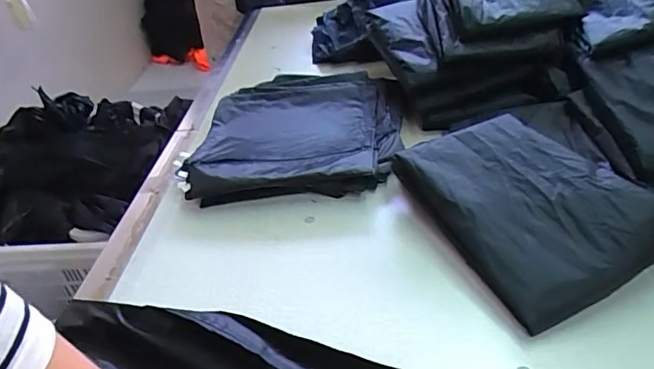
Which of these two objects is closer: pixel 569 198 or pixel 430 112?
pixel 569 198

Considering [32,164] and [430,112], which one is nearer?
[430,112]

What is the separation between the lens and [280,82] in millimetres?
973

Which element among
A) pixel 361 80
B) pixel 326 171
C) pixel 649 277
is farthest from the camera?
pixel 361 80

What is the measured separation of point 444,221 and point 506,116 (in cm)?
20.5

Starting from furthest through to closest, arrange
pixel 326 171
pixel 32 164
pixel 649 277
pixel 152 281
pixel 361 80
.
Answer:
pixel 32 164 → pixel 361 80 → pixel 326 171 → pixel 152 281 → pixel 649 277

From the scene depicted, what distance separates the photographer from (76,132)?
1570 millimetres

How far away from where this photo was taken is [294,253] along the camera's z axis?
621 millimetres

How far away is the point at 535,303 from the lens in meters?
0.494

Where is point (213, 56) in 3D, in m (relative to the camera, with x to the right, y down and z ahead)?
(-0.409, -0.458, 1.745)

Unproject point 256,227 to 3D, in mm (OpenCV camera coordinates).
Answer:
(-98, 59, 674)

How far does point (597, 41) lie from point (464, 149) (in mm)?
285

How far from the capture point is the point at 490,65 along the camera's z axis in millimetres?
794

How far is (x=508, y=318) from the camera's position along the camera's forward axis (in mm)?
498

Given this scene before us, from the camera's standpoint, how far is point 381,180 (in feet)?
2.317

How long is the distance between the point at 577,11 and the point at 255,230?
0.639 meters

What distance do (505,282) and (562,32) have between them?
0.481 m

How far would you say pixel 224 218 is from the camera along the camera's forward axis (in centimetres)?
70.2

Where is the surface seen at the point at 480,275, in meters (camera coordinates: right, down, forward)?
(0.169, 0.100, 0.534)

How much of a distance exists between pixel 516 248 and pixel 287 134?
1.414 ft

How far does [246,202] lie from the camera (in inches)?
28.02

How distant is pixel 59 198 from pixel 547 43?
132.5 centimetres

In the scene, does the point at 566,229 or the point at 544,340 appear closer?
the point at 544,340
